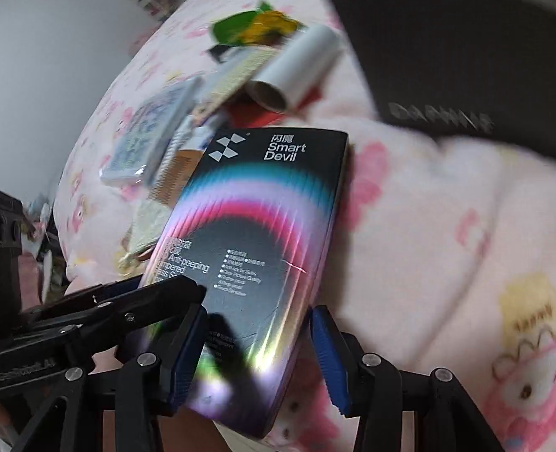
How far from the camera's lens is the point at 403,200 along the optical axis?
0.136 m

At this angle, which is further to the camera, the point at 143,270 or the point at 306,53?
the point at 143,270

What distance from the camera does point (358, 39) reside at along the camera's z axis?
0.351 ft

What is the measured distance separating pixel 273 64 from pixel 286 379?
0.731 feet

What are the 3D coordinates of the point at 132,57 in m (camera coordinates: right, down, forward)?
(-1.238, -1.530, 1.638)

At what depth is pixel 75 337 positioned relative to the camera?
0.066 m

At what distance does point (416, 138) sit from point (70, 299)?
256 mm

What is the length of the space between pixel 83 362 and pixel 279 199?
0.417 ft

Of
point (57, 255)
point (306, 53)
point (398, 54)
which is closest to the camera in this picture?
point (398, 54)

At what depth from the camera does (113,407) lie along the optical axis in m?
0.052

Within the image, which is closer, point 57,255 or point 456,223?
point 456,223

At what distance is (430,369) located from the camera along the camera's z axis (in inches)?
3.64

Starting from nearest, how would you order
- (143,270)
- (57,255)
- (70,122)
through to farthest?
(143,270)
(57,255)
(70,122)

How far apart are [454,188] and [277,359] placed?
0.132 metres

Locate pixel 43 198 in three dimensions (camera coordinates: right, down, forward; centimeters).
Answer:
(-148.4, -21.2, 112.2)

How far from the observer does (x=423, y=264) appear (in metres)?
0.116

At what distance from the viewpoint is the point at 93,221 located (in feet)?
1.053

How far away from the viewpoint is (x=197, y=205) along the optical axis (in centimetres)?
15.9

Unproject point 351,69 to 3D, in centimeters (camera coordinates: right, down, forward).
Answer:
(6.9, -14.1, 19.4)

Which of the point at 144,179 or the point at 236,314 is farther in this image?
the point at 144,179

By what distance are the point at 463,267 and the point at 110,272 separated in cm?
32.4

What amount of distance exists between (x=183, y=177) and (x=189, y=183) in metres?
0.076

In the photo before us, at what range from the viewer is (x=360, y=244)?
0.465 ft
